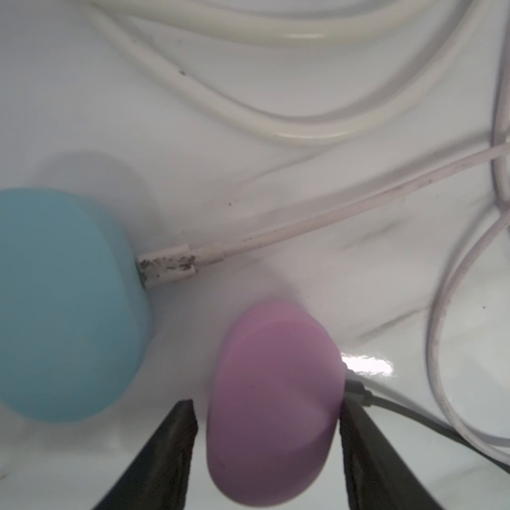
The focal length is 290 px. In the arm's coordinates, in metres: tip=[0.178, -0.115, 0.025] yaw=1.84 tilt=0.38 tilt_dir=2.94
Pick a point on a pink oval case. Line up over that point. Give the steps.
Pink oval case: at (275, 405)
Where the gripper would land: (269, 418)
Error right in the image ≈ 0.000 m
Error up in the image ≈ 0.010 m
Image right, in the arm's axes = (cos(yaw), sin(yaw)) = (cos(1.84), sin(1.84)) = (-0.266, 0.964)
Image up, in the arm's axes = (-sin(yaw), cos(yaw)) = (-0.964, -0.266)
Move = error right * image right + error up * image up = 0.000 * (-0.266, 0.964) + 0.010 * (-0.964, -0.266) = (-0.010, -0.003) m
Goal = tip + move = (0.178, -0.115) + (-0.010, -0.003) = (0.168, -0.118) m
Length of the move = sqrt((-0.010)^2 + (-0.003)^2) = 0.010 m
Lined up before moving (within 0.02 m)? 0.010 < 0.02, so yes
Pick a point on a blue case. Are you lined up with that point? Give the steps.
Blue case: at (42, 305)
Where the gripper would land: (269, 418)
Error right in the image ≈ -0.058 m
Error up in the image ≈ 0.042 m
Image right, in the arm's axes = (cos(yaw), sin(yaw)) = (cos(1.84), sin(1.84)) = (-0.266, 0.964)
Image up, in the arm's axes = (-sin(yaw), cos(yaw)) = (-0.964, -0.266)
Move = error right * image right + error up * image up = -0.058 * (-0.266, 0.964) + 0.042 * (-0.964, -0.266) = (-0.025, -0.067) m
Goal = tip + move = (0.178, -0.115) + (-0.025, -0.067) = (0.153, -0.182) m
Length of the move = sqrt((-0.025)^2 + (-0.067)^2) = 0.072 m
Lined up (within 0.02 m)? 0.072 >= 0.02, so no
